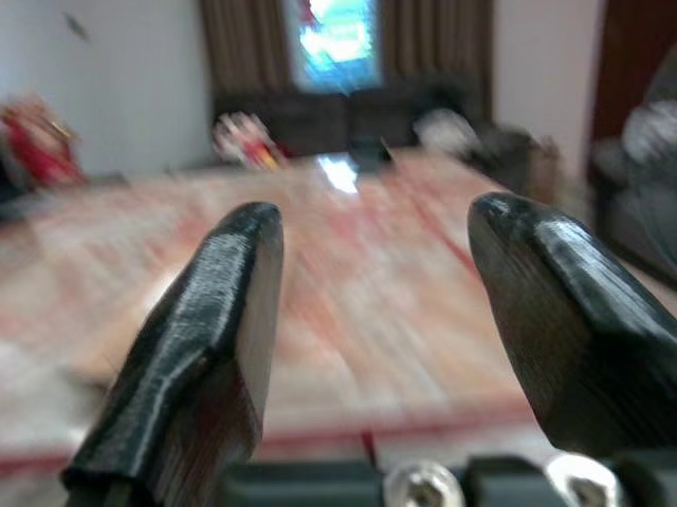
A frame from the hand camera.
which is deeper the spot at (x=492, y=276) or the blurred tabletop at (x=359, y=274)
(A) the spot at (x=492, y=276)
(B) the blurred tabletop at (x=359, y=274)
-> B
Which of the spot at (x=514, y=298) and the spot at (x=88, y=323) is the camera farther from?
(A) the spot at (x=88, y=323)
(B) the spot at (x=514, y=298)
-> A
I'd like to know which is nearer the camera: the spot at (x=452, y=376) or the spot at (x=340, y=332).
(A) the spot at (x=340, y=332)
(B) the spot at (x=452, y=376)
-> B
